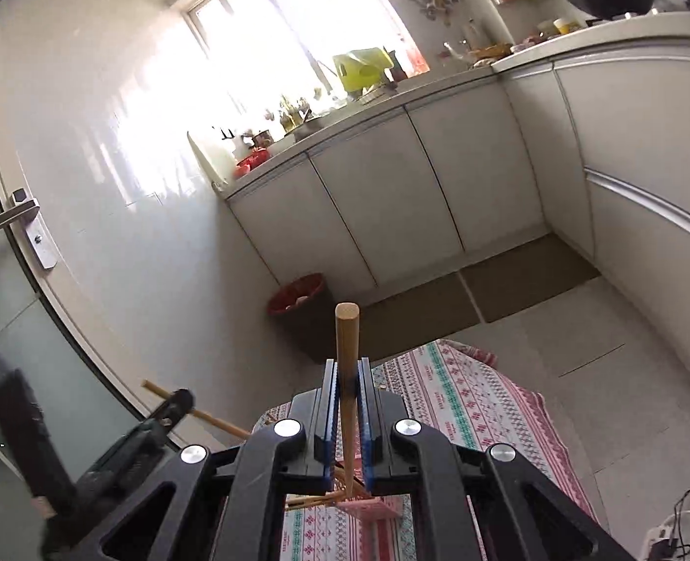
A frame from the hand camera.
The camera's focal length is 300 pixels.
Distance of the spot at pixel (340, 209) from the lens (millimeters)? 1146 mm
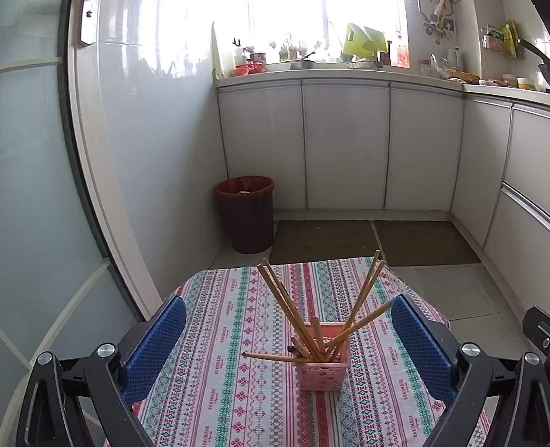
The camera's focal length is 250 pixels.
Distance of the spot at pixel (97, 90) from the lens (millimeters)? 312 mm
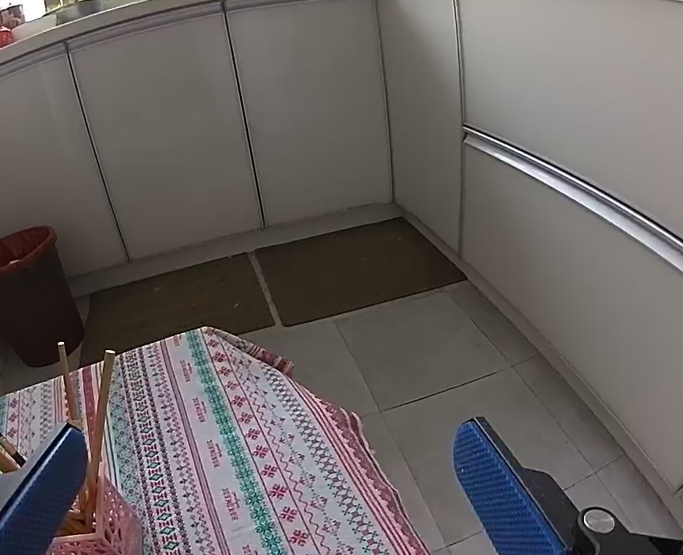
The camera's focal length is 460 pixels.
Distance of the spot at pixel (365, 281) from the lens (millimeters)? 1175 mm
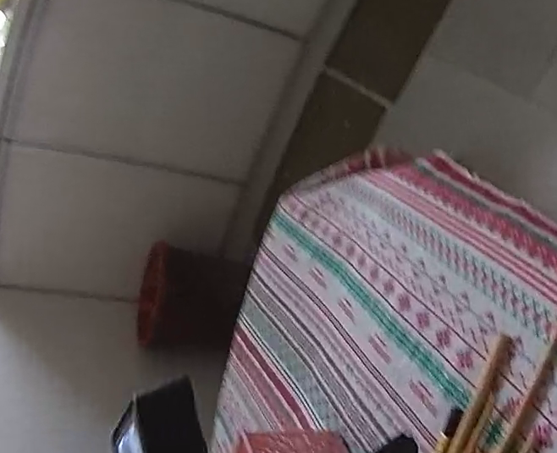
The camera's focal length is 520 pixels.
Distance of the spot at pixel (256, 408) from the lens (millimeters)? 623 mm
